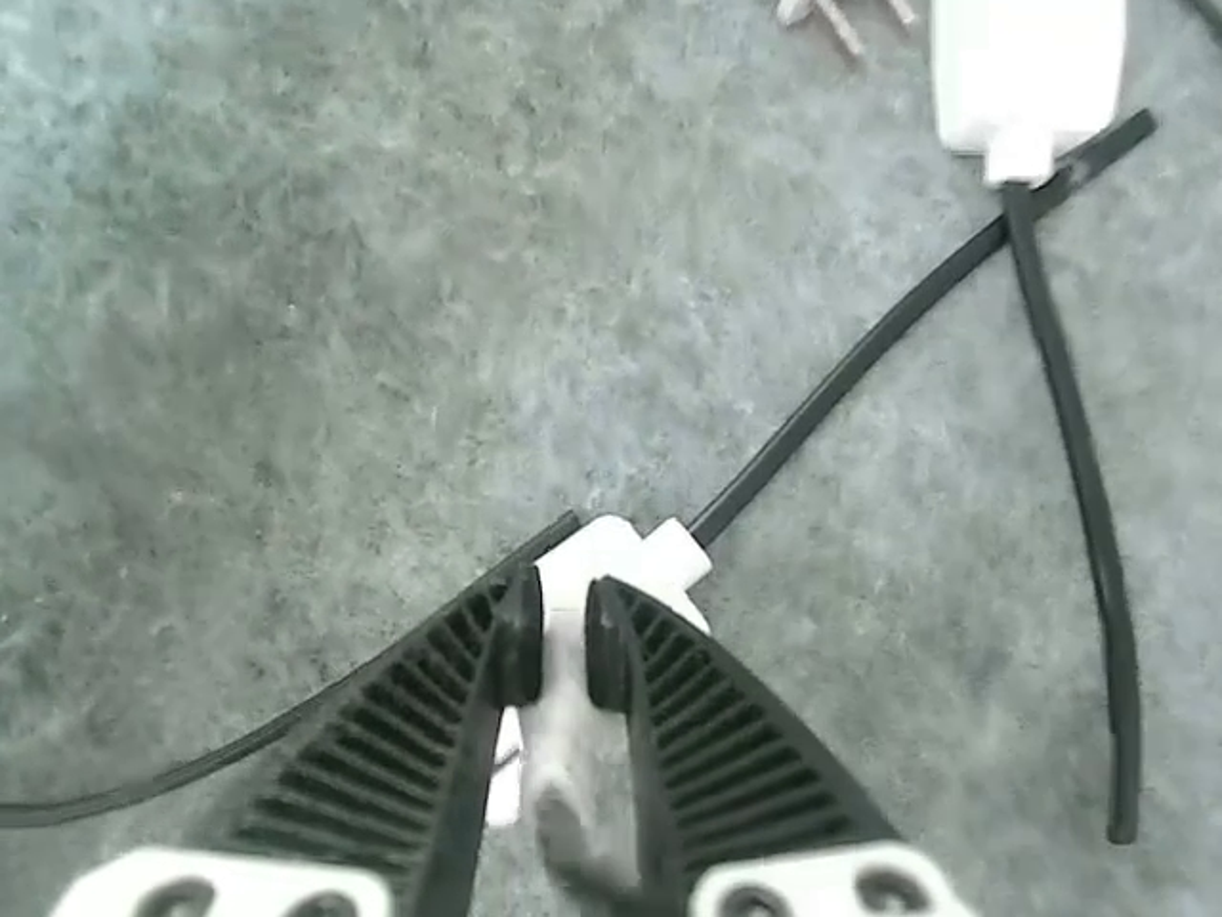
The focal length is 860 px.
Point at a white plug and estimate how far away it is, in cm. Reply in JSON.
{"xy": [1024, 67], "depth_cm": 15.7}
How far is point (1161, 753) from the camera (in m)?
0.168
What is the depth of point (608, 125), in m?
0.166
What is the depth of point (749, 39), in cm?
16.9
